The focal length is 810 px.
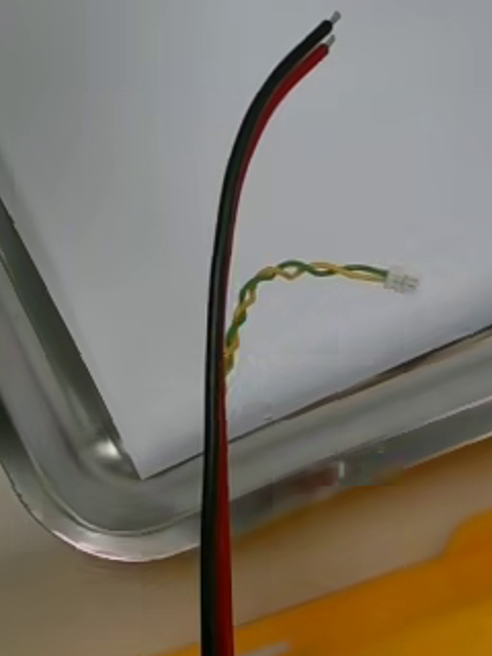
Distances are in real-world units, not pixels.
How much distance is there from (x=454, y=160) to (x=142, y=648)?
201mm

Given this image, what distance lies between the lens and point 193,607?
28.7 cm

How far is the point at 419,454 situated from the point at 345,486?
0.024m

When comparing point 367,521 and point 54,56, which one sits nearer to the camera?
point 54,56

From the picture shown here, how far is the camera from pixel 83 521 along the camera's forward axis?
245 mm

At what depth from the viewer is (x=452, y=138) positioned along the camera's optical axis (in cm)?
24.4

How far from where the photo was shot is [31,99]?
254 mm

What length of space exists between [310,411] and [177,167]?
0.088 m

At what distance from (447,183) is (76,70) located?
0.389 feet

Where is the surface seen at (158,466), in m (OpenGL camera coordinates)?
(-0.029, -0.046, -0.269)

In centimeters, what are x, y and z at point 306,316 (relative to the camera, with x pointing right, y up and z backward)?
(1.9, 0.3, -25.8)

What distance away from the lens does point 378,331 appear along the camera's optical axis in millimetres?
257

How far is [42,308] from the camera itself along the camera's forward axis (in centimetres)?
26.5

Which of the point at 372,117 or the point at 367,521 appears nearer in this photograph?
the point at 372,117

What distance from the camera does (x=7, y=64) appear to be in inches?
9.94

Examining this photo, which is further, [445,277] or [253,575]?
[253,575]

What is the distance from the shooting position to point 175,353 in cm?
26.4

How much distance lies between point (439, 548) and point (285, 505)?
6.7cm

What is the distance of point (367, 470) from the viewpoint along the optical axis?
238mm

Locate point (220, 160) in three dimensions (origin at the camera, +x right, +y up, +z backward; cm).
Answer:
(-0.8, 5.1, -25.2)
